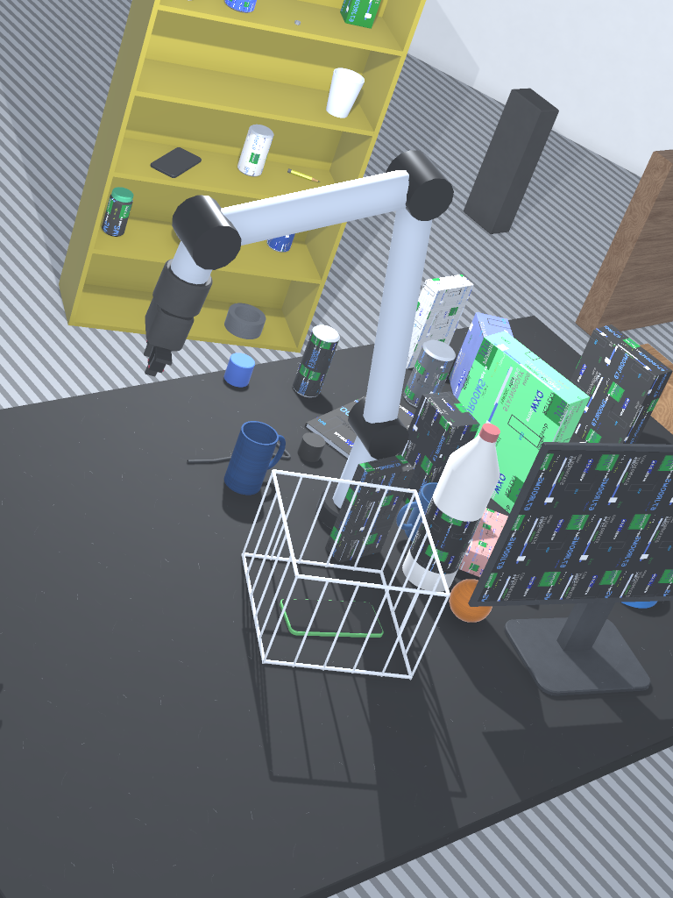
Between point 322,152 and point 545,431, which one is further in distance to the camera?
point 322,152

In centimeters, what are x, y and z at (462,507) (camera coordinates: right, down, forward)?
(20.2, 9.4, 287.2)

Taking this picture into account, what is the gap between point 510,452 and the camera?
125.79 inches

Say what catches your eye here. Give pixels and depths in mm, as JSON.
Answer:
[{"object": "bottle", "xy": [456, 509], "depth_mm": 2877}]

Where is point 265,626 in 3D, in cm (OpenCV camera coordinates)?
(-10.9, 27.1, 272.3)

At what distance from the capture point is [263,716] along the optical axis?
102.71 inches

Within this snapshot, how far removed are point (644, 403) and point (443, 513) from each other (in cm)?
68.8

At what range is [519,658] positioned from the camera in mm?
2904

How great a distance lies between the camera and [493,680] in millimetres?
2839

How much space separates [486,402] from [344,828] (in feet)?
3.223

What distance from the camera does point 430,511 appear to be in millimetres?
2915

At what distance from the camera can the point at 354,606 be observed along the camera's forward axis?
9.402 feet

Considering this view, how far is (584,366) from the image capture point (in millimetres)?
3476

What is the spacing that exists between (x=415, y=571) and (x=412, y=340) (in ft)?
2.225

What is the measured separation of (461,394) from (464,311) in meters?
2.216

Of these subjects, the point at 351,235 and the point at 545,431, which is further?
the point at 351,235

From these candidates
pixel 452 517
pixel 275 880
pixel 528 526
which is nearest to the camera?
pixel 275 880

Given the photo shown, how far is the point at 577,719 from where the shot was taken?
2824 millimetres
